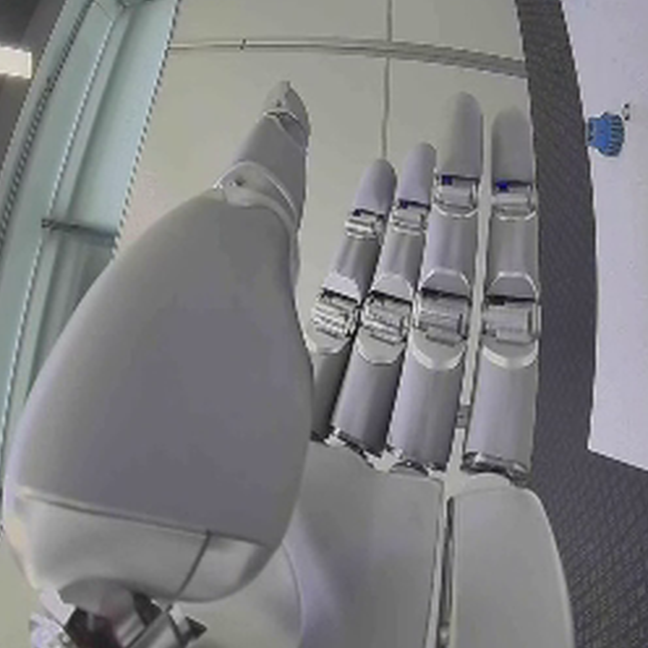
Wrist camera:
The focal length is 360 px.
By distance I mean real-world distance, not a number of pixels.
> Length of the straight line joining the point at x=233, y=87 and the point at x=1, y=150?
approximately 126.4 centimetres
> Please tell me the depth of the point at x=233, y=87 as seen from the camera.
approximately 107.0 centimetres
> How far away from the viewer does the point at x=186, y=82 sit?
approximately 111.0 centimetres
> Give me the depth of the point at x=273, y=61.
approximately 104.3 centimetres
> how far between the point at x=6, y=131 and the point at x=270, y=77
approximately 139.6 centimetres
> Range to the point at x=1, y=150?
approximately 115.8 centimetres
> Give the depth of the point at x=6, y=131 relative to the camera.
approximately 116.4 centimetres
